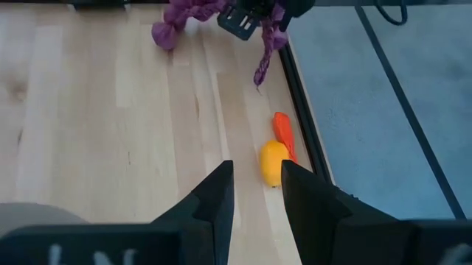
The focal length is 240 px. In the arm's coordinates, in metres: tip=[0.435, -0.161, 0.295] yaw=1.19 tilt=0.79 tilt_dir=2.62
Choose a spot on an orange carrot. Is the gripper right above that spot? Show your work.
Orange carrot: at (281, 121)
Where the gripper would land: (214, 219)
Gap right in the picture ≈ 0.111 m
Gap up in the picture ≈ 0.167 m
Picture right, in the arm's axes = (cos(yaw), sin(yaw)) = (cos(1.19), sin(1.19)) = (0.372, 0.928)
Picture up, in the arm's axes = (-sin(yaw), cos(yaw)) = (-0.928, 0.372)
Move = gap right × picture right + gap up × picture up = 0.111 × (0.372, 0.928) + 0.167 × (-0.928, 0.372) = (-0.114, 0.165) m
Goal = tip + move = (0.435, -0.161) + (-0.114, 0.165) = (0.321, 0.004) m
Distance to move = √((-0.114)² + 0.165²) = 0.201 m
Lined up (within 0.02 m)? 0.201 ≥ 0.02, so no
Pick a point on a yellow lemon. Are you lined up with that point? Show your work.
Yellow lemon: at (274, 152)
Where the gripper would land: (214, 219)
Gap right in the picture ≈ 0.093 m
Gap up in the picture ≈ 0.104 m
Picture right, in the arm's axes = (cos(yaw), sin(yaw)) = (cos(1.19), sin(1.19)) = (0.372, 0.928)
Picture up, in the arm's axes = (-sin(yaw), cos(yaw)) = (-0.928, 0.372)
Move = gap right × picture right + gap up × picture up = 0.093 × (0.372, 0.928) + 0.104 × (-0.928, 0.372) = (-0.062, 0.125) m
Goal = tip + move = (0.435, -0.161) + (-0.062, 0.125) = (0.373, -0.036) m
Distance to move = √((-0.062)² + 0.125²) = 0.140 m
Lined up (within 0.02 m)? 0.140 ≥ 0.02, so no
